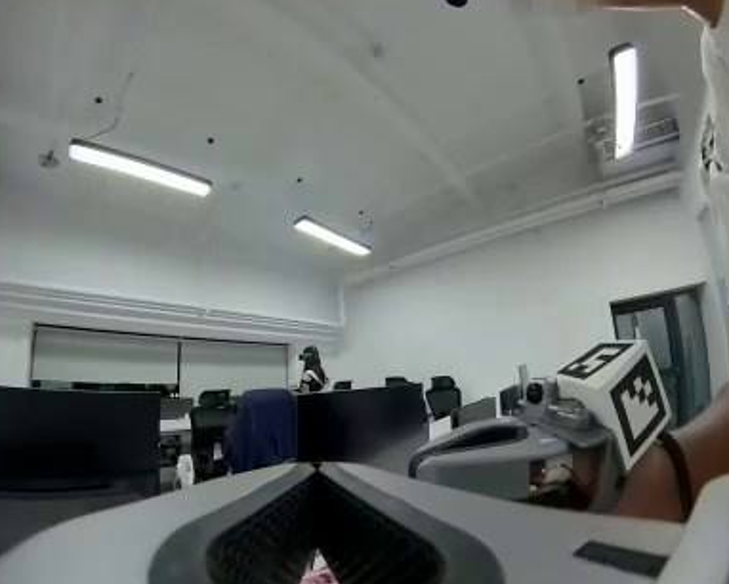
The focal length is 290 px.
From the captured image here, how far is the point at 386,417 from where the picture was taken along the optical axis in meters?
0.833

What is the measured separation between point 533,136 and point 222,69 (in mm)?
3091

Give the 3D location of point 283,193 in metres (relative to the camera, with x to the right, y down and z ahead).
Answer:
(-0.961, -1.221, 3.352)

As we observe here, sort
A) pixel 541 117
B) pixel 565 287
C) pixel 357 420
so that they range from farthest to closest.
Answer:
pixel 565 287 > pixel 541 117 > pixel 357 420

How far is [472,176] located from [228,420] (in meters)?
3.856

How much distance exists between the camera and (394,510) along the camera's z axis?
2.56 inches

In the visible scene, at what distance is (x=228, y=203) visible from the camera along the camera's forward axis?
326.8 cm

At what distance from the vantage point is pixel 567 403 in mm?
197

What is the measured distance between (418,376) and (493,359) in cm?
102.2

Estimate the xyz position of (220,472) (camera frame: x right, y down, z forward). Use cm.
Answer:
(-130.6, 169.3, 215.5)

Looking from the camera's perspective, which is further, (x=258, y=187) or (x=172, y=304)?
(x=258, y=187)

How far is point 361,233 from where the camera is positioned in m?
4.471

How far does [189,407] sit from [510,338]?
398.7 cm

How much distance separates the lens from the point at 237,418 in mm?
1319

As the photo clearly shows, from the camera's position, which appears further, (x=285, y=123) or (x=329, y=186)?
(x=329, y=186)

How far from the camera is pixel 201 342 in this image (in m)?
3.531

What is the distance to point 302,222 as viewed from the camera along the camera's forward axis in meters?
2.984

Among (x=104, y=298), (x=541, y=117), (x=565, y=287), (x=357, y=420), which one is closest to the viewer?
(x=357, y=420)

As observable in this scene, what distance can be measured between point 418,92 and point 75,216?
3.779 metres

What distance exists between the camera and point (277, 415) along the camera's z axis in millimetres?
1470

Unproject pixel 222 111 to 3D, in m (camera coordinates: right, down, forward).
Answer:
(-1.182, -1.627, 2.135)

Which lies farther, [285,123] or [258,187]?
[258,187]

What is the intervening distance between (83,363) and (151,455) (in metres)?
3.141
